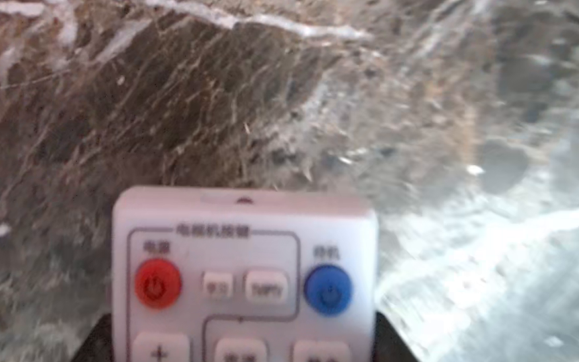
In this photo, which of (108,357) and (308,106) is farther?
(308,106)

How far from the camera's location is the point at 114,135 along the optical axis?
0.132 m

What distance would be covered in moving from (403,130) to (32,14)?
11.9cm

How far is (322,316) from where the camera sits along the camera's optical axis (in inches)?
3.47

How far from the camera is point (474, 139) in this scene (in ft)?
0.479

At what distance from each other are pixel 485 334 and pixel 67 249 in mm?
134

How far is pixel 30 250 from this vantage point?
0.137m

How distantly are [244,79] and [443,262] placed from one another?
82 mm

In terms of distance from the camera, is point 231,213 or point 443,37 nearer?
point 231,213

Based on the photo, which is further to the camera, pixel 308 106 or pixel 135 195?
pixel 308 106

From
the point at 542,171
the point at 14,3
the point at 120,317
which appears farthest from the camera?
the point at 542,171

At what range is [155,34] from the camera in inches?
5.00

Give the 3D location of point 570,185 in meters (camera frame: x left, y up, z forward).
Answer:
(-0.087, 0.001, 0.153)

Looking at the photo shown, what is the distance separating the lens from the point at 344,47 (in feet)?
0.442

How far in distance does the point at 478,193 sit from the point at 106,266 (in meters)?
0.118

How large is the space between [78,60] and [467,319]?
14.3 cm

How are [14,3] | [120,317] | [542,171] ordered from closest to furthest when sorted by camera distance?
[120,317] → [14,3] → [542,171]

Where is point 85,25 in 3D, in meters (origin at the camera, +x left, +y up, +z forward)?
(0.062, 0.044, 0.124)

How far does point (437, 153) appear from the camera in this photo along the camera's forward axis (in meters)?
0.146

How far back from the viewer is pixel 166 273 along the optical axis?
0.083 m

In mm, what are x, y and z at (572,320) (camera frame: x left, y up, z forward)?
(-88, -38, 163)

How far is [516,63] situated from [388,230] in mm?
63

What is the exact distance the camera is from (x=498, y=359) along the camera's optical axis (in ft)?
0.535
